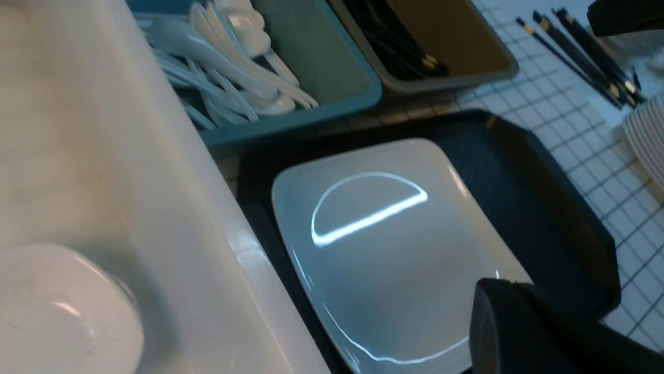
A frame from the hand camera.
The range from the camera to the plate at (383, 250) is 18 in.
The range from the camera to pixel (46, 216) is 14 in.
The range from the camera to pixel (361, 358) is 15 in.
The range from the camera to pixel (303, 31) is 20 in.
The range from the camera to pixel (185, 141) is 11 in.
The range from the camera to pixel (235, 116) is 19 in.
